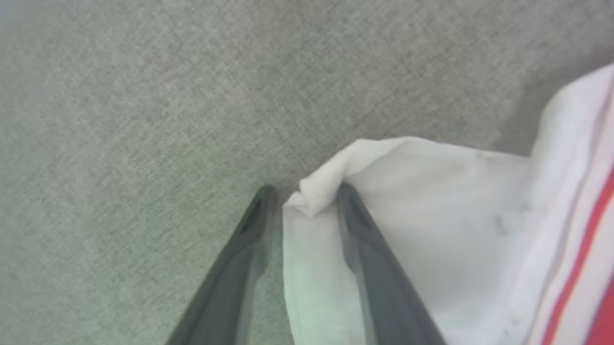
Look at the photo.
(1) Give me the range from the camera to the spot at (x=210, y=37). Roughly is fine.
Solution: About 8 centimetres.
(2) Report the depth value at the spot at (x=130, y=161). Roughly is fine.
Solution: About 9 centimetres.
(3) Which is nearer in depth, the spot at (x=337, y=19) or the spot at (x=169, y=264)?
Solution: The spot at (x=337, y=19).
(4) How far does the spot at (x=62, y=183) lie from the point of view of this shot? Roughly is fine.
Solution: About 10 centimetres.
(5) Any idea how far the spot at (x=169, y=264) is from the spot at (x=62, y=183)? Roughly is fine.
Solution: About 5 centimetres.
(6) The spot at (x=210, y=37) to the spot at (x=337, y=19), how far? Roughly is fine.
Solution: About 4 centimetres.
